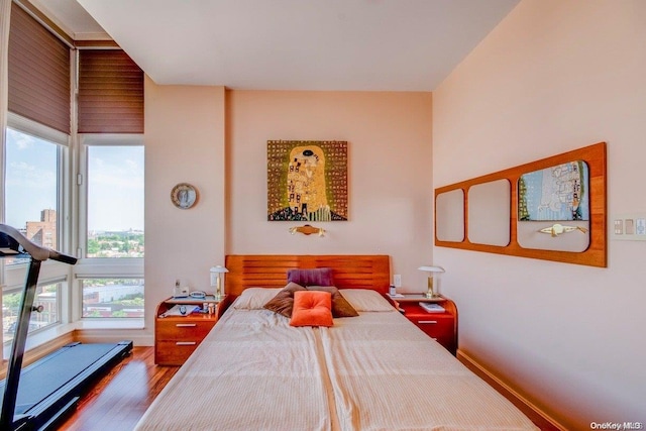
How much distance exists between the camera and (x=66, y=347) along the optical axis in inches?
112

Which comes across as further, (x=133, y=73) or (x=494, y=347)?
(x=133, y=73)

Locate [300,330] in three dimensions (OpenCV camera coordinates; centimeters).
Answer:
(-17, 88, 228)

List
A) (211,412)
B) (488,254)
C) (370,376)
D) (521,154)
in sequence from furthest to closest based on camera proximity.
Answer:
(488,254)
(521,154)
(370,376)
(211,412)

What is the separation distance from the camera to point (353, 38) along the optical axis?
2479 mm

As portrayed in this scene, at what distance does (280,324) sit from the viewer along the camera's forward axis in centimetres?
241

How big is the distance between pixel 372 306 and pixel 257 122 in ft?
7.73

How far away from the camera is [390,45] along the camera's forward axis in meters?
2.58

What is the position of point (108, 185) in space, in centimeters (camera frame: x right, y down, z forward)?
(-251, -35, 348)

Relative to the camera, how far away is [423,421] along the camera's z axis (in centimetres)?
125

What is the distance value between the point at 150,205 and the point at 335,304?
2277 millimetres

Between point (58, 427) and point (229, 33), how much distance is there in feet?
10.2

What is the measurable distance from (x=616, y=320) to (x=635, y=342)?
0.11 meters

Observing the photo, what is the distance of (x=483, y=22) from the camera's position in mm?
2311

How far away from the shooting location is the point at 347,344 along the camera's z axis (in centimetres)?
204

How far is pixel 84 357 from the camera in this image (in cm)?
264

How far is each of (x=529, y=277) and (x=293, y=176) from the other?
7.79ft

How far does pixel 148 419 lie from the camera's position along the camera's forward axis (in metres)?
1.25

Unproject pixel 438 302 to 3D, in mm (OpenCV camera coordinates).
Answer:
(1236, 928, 3186)

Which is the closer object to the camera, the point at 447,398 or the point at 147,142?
the point at 447,398

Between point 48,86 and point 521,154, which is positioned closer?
point 521,154

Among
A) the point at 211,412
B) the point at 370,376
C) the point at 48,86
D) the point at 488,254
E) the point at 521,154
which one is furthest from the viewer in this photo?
the point at 48,86

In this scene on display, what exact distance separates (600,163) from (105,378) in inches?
155
